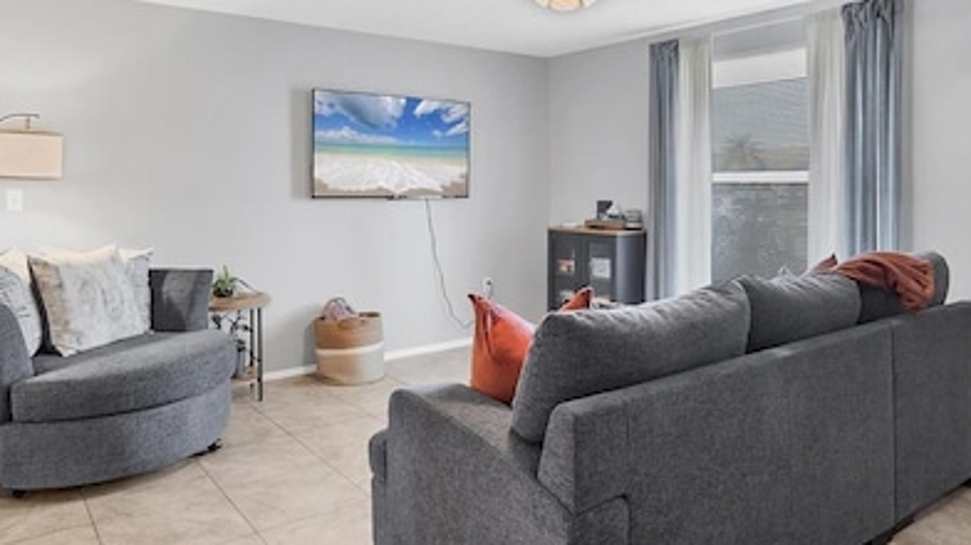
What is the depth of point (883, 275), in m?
2.834
